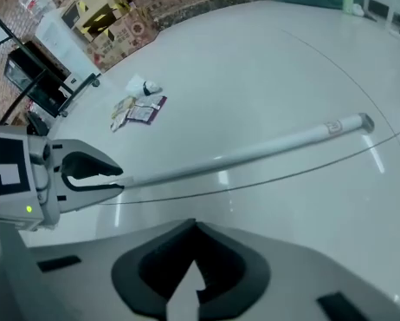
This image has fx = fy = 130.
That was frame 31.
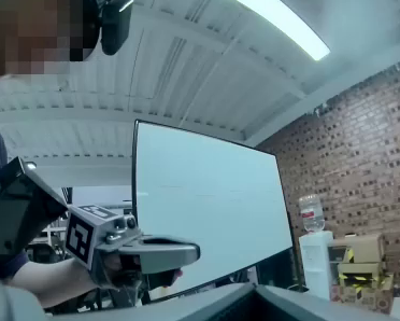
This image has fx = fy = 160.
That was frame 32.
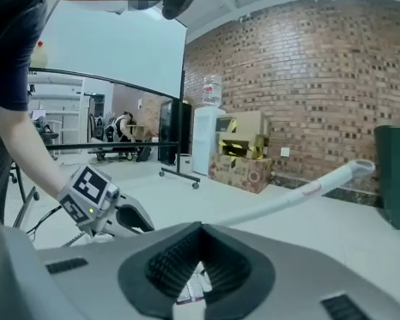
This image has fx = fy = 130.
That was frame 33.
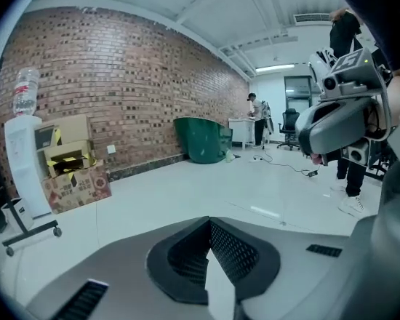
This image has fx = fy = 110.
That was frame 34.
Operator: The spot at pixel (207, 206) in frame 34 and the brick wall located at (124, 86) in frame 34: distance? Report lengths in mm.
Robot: I get 1629 millimetres.
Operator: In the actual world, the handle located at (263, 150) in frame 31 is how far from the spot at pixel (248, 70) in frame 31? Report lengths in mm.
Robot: Straight line: 220 millimetres.
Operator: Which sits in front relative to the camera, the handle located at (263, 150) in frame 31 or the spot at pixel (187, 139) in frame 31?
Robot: The handle located at (263, 150) in frame 31 is closer to the camera.
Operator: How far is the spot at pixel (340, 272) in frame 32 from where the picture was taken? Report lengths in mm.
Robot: Somewhere near 810 millimetres.
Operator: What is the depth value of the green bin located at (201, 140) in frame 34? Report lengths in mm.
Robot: 1475 millimetres.
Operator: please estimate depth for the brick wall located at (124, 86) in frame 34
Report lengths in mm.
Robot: Maybe 1082 millimetres.
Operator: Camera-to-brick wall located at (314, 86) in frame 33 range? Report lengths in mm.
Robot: Approximately 945 millimetres.
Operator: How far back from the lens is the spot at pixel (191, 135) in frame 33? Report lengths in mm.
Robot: Close to 2231 millimetres.
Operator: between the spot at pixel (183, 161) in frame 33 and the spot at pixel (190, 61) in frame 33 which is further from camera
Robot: I'd go with the spot at pixel (190, 61) in frame 33.
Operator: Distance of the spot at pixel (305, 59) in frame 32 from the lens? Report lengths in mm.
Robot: About 1413 millimetres.
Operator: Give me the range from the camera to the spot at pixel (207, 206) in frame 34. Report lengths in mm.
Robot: The camera is 730 millimetres from the spot at pixel (207, 206) in frame 34.
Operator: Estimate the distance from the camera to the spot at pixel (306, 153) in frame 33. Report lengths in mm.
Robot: Roughly 1094 millimetres from the viewpoint.
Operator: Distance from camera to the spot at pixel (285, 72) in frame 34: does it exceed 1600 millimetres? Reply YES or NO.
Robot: YES
